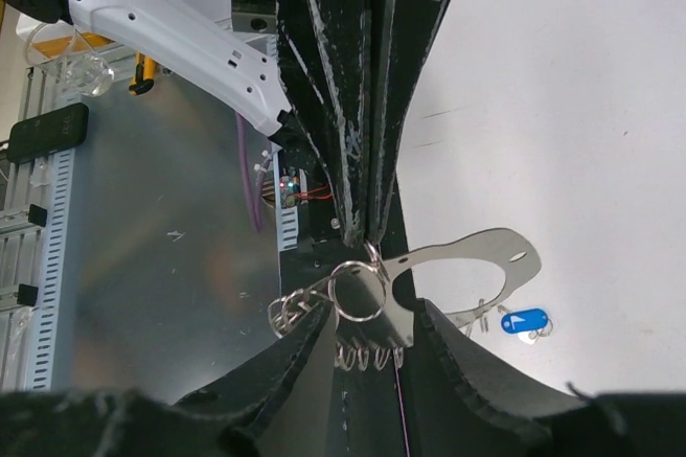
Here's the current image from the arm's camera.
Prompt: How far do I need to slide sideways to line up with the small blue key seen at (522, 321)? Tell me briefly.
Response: 0.156 meters right, approximately.

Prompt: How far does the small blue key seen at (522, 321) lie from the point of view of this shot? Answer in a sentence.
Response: The depth is 0.480 meters.

